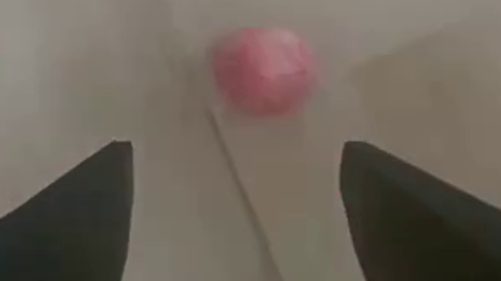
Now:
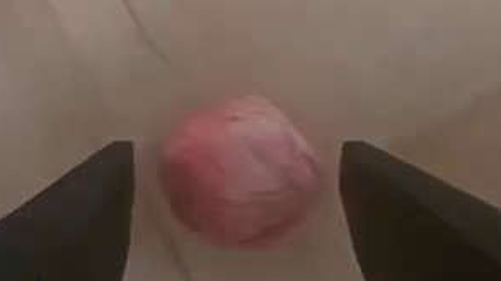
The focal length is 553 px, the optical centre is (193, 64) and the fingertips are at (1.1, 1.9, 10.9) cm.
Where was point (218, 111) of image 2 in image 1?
[252, 28]
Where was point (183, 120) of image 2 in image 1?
[225, 36]
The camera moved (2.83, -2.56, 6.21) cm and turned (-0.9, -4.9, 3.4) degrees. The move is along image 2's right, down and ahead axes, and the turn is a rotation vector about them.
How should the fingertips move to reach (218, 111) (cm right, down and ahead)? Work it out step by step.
Match in image 1: (252, 28)
Lens distortion: small
Corrected for the turn = (252, 28) rotated by (0.9, 4.9, -3.4) degrees = (298, 14)
Shift in y = 14 - 111 = -97 px
Pixels from centre = 14 - 64 = -50 px
Depth = (focal length * move down - pixels from centre * move ahead) / shift = (553 * (-2.56) - (-50) * 6.21) / (-97) = (-1415.68 - (-310.5)) / (-97) = -1105.18 / (-97) = 11.4 cm
Right of the camera = (x - centre x) * depth / focal length = (218 - 193) * 11.4 / 553 = 0.5 cm
Down from the camera = (y - centre y) * depth / focal length = (111 - 64) * 11.4 / 553 = 1.0 cm
Offset = (right, down, depth) - fingertips = (0.5, 1.0, 11.4) - (1.1, 1.9, 10.9) = (-0.6, -0.9, 0.5) cm
Would closing now pinch that exact spot? maybe
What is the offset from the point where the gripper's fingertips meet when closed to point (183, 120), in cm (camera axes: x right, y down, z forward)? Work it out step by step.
Match in image 1: (225, 36)
Lens distortion: small
Corrected for the turn = (225, 36) rotated by (0.9, 4.9, -3.4) degrees = (271, 24)
Shift in y = 24 - 120 = -96 px
Pixels from centre = 24 - 64 = -40 px
Depth = (focal length * move down - pixels from centre * move ahead) / shift = (553 * (-2.56) - (-40) * 6.21) / (-96) = (-1415.68 - (-248.4)) / (-96) = -1167.28 / (-96) = 12.2 cm
Right of the camera = (x - centre x) * depth / focal length = (183 - 193) * 12.2 / 553 = -0.2 cm
Down from the camera = (y - centre y) * depth / focal length = (120 - 64) * 12.2 / 553 = 1.2 cm
Offset = (right, down, depth) - fingertips = (-0.2, 1.2, 12.2) - (1.1, 1.9, 10.9) = (-1.3, -0.7, 1.3) cm
Would closing now pinch that exact spot? maybe
